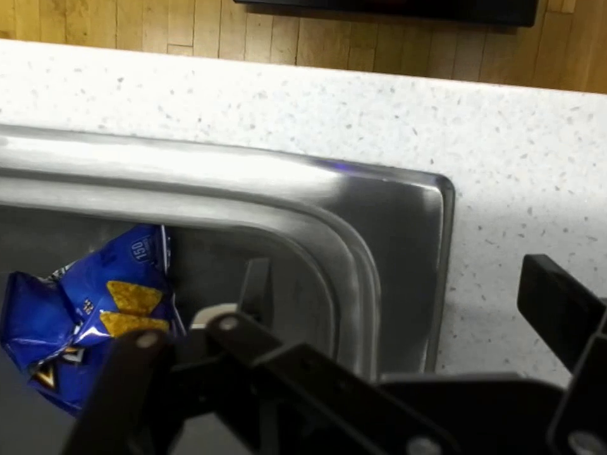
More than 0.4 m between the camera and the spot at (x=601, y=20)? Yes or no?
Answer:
Yes.
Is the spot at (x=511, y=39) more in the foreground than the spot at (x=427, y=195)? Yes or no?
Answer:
No.
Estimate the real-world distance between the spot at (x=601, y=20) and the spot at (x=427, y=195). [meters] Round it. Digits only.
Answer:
1.06
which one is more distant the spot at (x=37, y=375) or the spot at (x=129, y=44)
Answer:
spot at (x=129, y=44)
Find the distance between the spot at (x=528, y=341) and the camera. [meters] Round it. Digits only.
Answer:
0.23
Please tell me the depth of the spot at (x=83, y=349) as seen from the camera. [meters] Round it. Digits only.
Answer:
0.34
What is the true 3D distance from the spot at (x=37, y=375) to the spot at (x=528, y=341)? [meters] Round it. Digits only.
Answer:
0.32
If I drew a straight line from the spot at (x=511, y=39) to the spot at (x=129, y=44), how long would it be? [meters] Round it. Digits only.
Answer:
0.86
